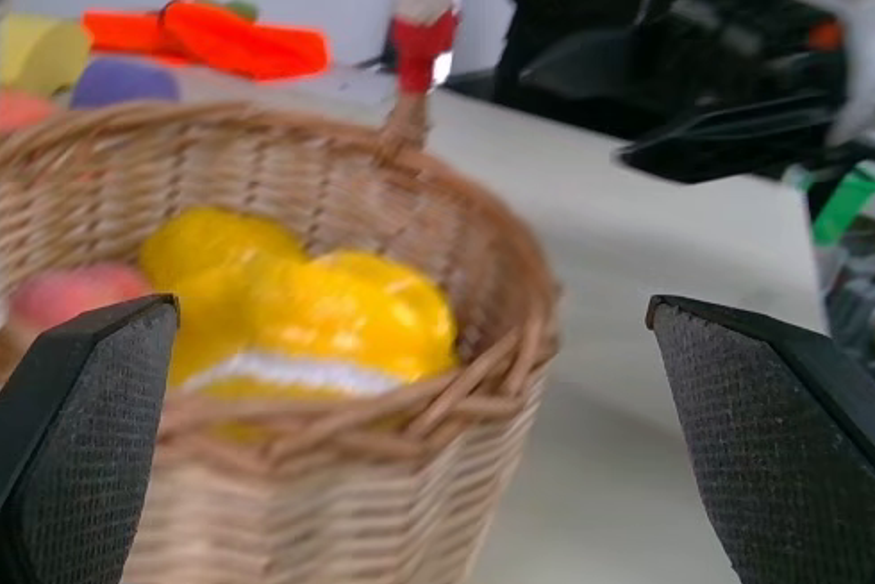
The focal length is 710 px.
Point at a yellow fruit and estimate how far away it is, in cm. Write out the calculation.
Pixel: (202, 240)
Edge pixels: (139, 260), (281, 226)
Size in pixels = √((281 - 139)² + (260 - 226)²) = 146 px
True size ≈ 6.1 cm
Depth = focal length × true size / size in pixels = 710 × 6.1 / 146 = 29.7 cm
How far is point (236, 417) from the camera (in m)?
0.142
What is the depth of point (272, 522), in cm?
15.1
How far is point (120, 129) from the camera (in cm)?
27.7
